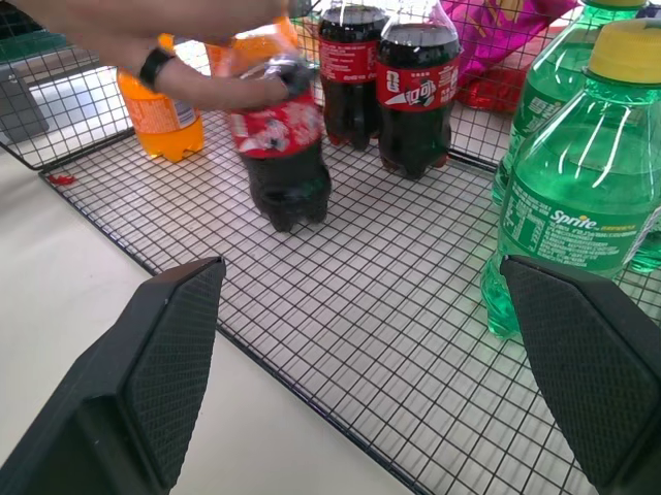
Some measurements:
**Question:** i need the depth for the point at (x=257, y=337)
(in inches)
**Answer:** 10

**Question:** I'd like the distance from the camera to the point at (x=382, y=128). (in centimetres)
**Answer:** 33

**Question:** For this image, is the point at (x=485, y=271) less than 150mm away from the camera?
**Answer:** No

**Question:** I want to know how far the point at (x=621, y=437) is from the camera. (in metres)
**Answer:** 0.06

